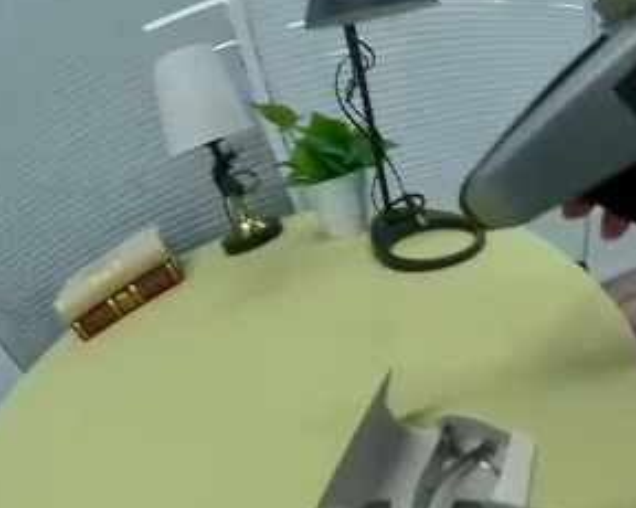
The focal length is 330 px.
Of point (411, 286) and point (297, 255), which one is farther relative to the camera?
point (297, 255)

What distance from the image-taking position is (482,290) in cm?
30.3

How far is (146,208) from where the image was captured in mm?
921

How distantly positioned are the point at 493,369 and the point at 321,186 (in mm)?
382

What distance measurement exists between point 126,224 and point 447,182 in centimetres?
93.7

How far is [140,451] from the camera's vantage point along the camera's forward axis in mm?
273

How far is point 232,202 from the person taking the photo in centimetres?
69.2

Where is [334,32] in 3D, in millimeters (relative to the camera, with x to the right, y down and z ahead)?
(17, -584, 848)

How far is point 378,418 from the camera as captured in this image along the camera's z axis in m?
0.164

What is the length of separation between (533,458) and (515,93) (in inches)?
45.01

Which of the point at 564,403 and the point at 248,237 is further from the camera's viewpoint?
the point at 248,237

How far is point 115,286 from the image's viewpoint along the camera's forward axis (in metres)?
0.601

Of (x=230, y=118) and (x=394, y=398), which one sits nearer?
(x=394, y=398)

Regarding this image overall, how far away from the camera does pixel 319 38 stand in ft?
2.792

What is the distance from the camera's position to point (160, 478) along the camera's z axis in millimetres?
235

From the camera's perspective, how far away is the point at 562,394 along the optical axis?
0.167 meters

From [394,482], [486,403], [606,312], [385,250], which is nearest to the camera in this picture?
[394,482]

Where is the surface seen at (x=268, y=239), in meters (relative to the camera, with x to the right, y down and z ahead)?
(-0.098, -0.029, 0.689)

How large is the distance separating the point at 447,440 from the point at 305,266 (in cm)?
36.4

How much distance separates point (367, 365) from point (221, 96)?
1.801 feet

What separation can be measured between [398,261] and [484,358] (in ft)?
0.618

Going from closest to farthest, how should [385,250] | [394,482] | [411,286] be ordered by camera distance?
[394,482] → [411,286] → [385,250]

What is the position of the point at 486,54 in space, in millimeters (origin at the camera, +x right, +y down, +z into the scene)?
(463, -634, 892)
